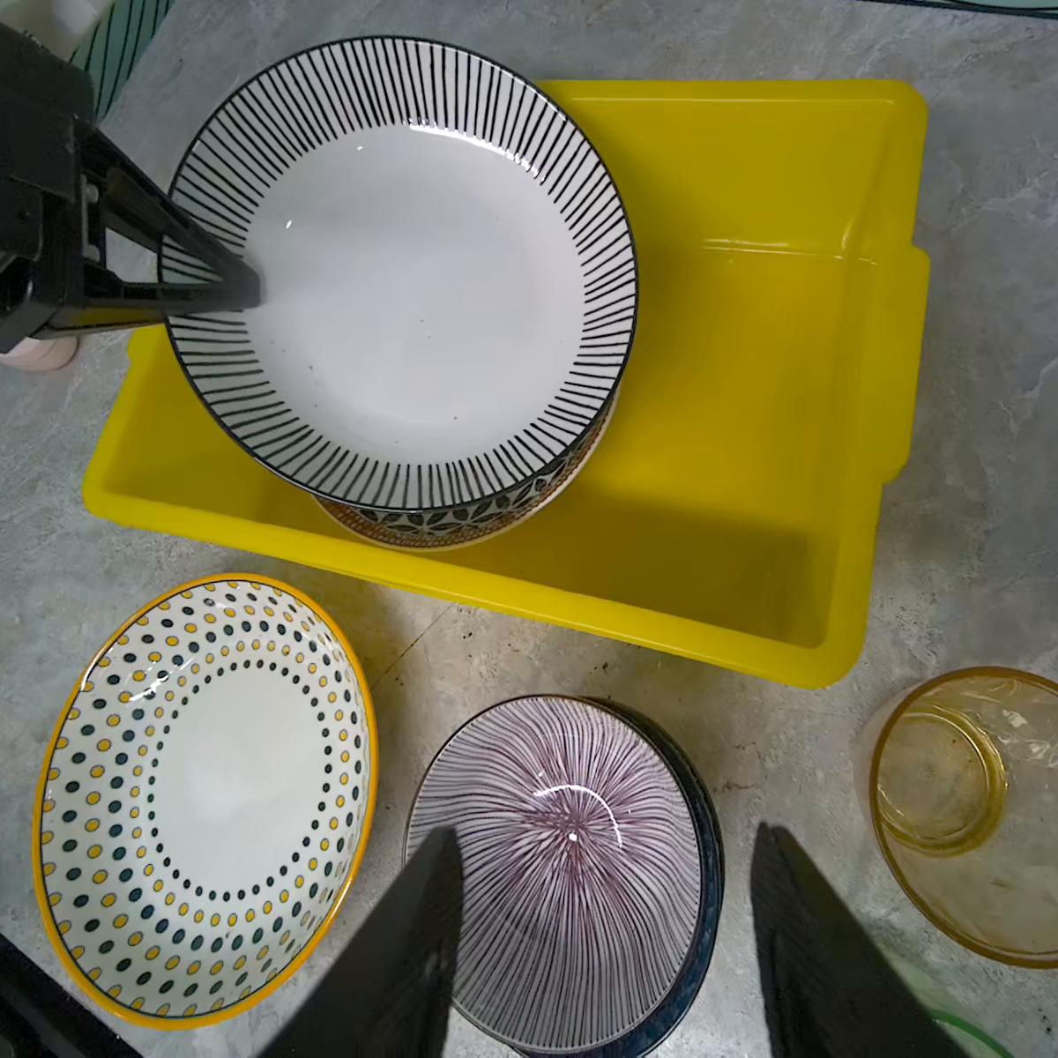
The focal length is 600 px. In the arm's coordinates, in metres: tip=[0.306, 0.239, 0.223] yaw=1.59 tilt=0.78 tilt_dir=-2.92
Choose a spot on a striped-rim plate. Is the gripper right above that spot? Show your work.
Striped-rim plate: pixel (401, 274)
Where the gripper would land: (668, 779)
Offset right in the picture ≈ -0.122 m
Offset up in the picture ≈ 0.213 m
Picture right, in the arm's axes = (cos(yaw), sin(yaw)) = (cos(1.59), sin(1.59)) = (-0.019, 1.000)
Picture up, in the arm's axes = (-sin(yaw), cos(yaw)) = (-1.000, -0.019)
Move = offset right · picture right + offset up · picture up = -0.122 · (-0.019, 1.000) + 0.213 · (-1.000, -0.019) = (-0.211, -0.126) m
New position = tip + move = (0.306, 0.239) + (-0.211, -0.126) = (0.095, 0.113) m
Distance to move = √((-0.211)² + (-0.126)²) = 0.246 m
Lined up (within 0.02 m)? 0.246 ≥ 0.02, so no
